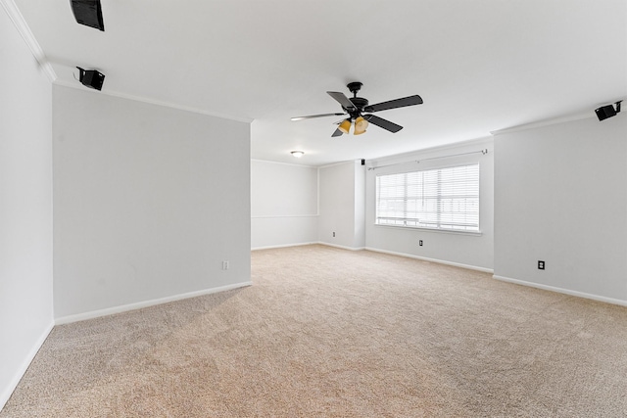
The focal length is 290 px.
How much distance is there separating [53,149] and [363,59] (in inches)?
121

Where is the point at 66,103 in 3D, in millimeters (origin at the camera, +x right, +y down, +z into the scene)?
(-2497, -1068, 2895)

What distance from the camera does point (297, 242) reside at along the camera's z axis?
8258 mm

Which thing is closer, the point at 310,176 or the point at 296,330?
the point at 296,330

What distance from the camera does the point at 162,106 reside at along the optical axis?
3.44 m

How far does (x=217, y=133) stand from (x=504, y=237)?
460 centimetres

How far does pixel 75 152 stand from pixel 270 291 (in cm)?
274

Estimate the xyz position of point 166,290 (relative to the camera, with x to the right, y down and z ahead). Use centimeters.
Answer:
(-180, 99, 350)

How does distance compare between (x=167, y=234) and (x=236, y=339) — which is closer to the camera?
(x=236, y=339)

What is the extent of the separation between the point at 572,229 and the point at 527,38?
3059 mm

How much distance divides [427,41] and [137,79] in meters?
2.67

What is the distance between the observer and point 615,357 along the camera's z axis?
2.31 m

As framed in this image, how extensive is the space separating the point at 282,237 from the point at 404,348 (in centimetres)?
580

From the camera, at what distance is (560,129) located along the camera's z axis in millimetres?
3955

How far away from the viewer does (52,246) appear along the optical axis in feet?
9.18

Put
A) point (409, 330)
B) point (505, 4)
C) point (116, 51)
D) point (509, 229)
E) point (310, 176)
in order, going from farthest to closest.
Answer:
point (310, 176) → point (509, 229) → point (409, 330) → point (116, 51) → point (505, 4)

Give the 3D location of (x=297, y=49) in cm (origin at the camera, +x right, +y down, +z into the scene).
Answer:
(-13, -124, 222)

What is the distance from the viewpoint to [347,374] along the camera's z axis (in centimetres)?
208

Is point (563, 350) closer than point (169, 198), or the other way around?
point (563, 350)

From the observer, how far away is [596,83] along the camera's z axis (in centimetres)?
283

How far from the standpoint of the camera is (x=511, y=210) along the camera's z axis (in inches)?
175

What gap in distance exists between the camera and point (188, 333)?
272cm

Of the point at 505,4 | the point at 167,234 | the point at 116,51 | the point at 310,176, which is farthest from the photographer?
the point at 310,176
